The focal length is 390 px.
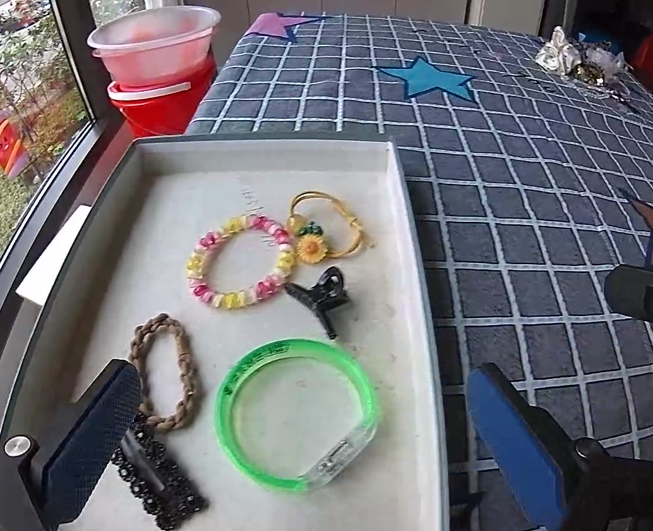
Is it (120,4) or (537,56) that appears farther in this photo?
(120,4)

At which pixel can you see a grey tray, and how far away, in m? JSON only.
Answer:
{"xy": [405, 225], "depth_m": 0.230}

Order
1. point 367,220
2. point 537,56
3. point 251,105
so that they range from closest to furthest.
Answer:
1. point 367,220
2. point 251,105
3. point 537,56

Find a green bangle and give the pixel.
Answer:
(297, 414)

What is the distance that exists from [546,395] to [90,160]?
122.0 cm

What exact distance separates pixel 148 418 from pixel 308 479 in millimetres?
85

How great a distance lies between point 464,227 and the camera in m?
0.269

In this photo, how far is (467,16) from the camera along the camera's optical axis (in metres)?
1.267

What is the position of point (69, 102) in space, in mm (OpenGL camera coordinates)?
(-792, 502, -938)

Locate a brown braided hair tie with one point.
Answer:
(165, 373)

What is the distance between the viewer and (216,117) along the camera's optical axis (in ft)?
1.174

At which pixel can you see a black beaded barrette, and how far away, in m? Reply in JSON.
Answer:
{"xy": [161, 483], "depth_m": 0.151}

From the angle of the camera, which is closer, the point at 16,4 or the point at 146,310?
the point at 146,310

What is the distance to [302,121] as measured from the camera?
0.354 metres

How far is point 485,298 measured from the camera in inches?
9.14

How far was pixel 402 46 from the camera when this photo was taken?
493 mm

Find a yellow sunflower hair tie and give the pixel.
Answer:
(328, 231)

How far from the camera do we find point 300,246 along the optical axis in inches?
9.53

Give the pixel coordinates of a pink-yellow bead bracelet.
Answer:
(240,262)

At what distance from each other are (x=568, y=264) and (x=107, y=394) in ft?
0.946

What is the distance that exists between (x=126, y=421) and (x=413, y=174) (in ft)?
0.903

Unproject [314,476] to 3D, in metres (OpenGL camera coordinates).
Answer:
(-0.004, -0.093, -0.154)

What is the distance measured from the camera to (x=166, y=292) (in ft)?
0.744
